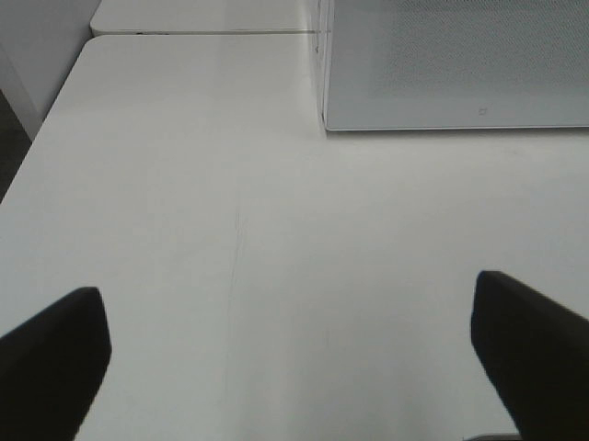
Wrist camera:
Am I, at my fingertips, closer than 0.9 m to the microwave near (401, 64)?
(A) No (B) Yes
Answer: B
